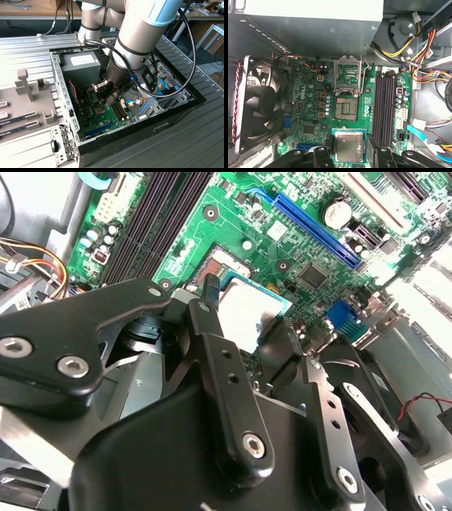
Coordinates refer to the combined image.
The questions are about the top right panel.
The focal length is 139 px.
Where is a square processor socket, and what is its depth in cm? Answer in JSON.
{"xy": [346, 109], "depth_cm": 25.8}
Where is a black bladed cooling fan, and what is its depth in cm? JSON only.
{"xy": [260, 105], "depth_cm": 15.2}
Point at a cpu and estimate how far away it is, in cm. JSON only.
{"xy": [349, 146], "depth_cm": 14.9}
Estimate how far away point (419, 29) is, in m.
0.255
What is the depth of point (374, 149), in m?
0.119
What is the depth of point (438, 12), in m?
0.218
